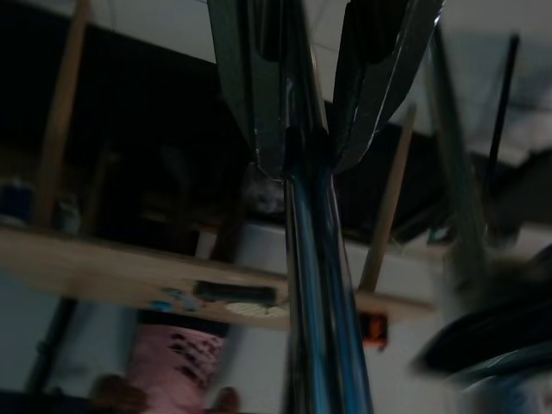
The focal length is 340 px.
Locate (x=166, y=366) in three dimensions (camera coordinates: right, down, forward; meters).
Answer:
(-0.338, 0.475, 1.041)

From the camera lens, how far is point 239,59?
6.5cm

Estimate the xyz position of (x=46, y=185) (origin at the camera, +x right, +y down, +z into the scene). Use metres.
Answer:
(-0.490, -0.053, 0.722)

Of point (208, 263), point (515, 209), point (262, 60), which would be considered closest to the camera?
point (262, 60)

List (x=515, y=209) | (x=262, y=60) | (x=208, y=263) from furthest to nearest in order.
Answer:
(x=515, y=209) → (x=208, y=263) → (x=262, y=60)

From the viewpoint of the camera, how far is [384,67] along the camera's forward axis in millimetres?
67

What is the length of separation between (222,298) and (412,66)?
29.76 inches

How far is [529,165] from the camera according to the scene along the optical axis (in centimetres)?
80.7

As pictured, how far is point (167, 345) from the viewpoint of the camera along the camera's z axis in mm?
1067

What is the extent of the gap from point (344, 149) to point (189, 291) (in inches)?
32.16

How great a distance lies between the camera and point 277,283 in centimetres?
74.4

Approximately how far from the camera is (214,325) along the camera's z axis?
3.795 feet

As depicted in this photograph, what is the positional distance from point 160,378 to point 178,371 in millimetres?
55

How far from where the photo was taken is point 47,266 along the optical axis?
0.813 metres

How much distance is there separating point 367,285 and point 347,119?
84.0 cm

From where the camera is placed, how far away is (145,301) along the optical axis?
99.4cm

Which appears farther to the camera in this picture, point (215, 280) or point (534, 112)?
point (534, 112)

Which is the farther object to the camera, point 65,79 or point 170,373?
point 170,373

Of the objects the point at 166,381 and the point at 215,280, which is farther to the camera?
the point at 166,381

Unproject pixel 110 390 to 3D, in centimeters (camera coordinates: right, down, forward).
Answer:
(-47.6, 51.5, 97.3)

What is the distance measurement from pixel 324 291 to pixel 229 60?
0.057 meters

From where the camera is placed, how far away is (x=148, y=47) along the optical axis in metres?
0.945

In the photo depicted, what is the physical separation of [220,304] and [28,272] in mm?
494
